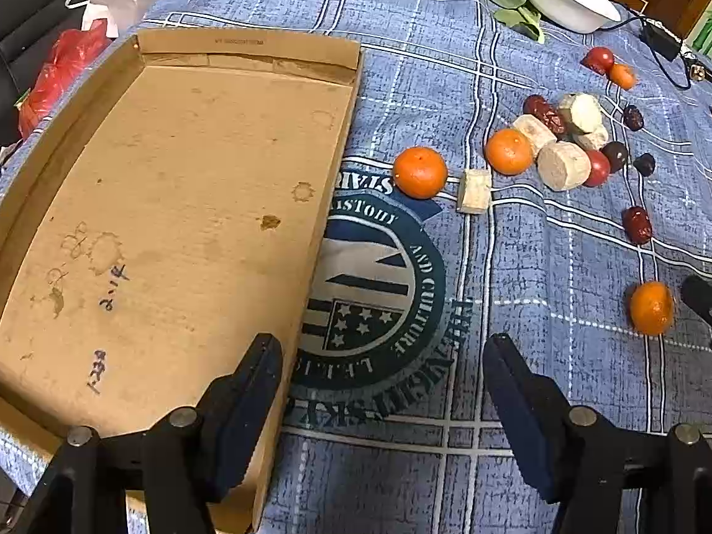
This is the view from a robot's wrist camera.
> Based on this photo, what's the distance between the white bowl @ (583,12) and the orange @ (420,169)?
Around 0.344 meters
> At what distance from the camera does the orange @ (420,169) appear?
Around 0.224 meters
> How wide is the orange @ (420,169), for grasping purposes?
Around 0.032 meters
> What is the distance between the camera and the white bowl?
Around 0.355 meters
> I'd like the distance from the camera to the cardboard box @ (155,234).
Around 0.195 meters
